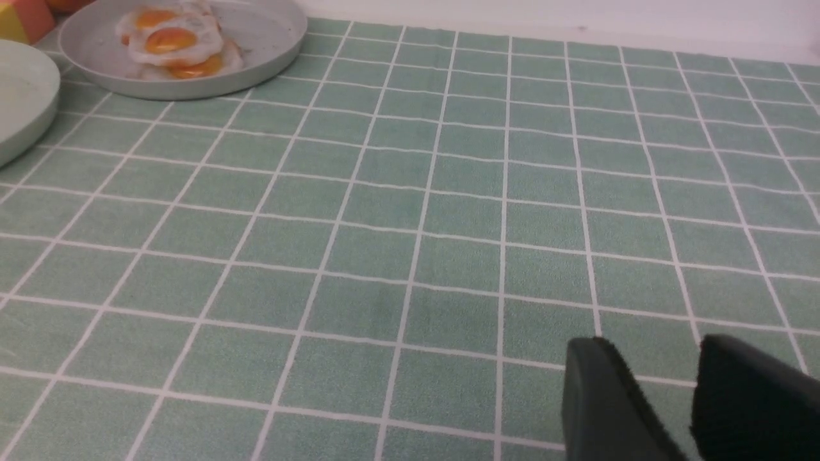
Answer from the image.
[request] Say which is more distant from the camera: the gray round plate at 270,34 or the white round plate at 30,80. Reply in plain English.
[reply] When the gray round plate at 270,34 and the white round plate at 30,80 are compared by camera distance, the farther is the gray round plate.
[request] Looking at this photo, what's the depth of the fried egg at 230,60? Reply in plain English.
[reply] The camera's distance to the fried egg at 230,60 comes out to 446 millimeters.
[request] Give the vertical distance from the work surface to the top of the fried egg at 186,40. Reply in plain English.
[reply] Measured up from the work surface, the highest point of the fried egg at 186,40 is at 24 millimeters.
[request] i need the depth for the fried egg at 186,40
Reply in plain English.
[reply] The camera sees the fried egg at 186,40 at a depth of 440 millimeters.
